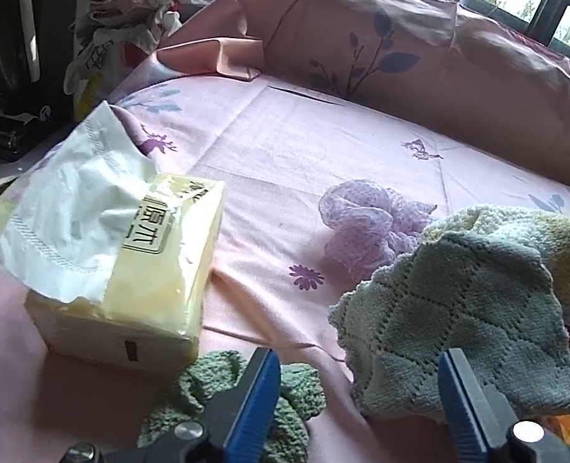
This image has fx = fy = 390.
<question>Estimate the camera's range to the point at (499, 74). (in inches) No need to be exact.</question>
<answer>20 inches</answer>
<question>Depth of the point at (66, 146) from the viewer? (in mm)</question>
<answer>179 millimetres</answer>
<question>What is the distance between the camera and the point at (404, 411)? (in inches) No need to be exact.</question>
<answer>7 inches</answer>
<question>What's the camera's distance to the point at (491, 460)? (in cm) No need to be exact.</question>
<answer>6 centimetres</answer>
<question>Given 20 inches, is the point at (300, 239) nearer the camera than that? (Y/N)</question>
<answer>Y</answer>
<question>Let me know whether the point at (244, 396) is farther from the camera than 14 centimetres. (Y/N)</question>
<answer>N</answer>
